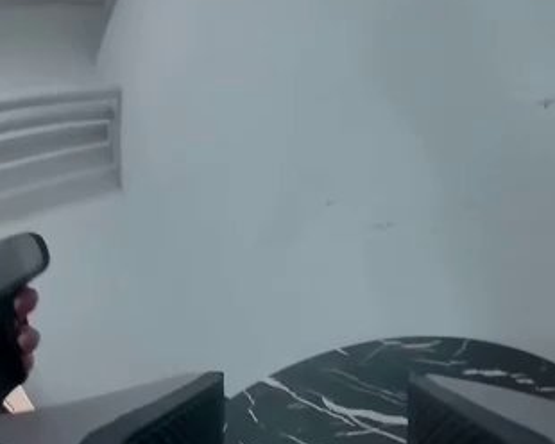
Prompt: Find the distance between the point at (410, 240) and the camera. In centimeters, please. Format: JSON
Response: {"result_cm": 52.7}

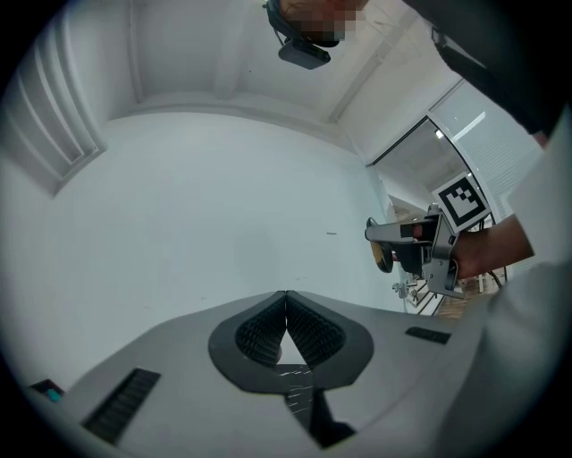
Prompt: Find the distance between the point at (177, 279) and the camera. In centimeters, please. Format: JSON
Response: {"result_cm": 50.4}

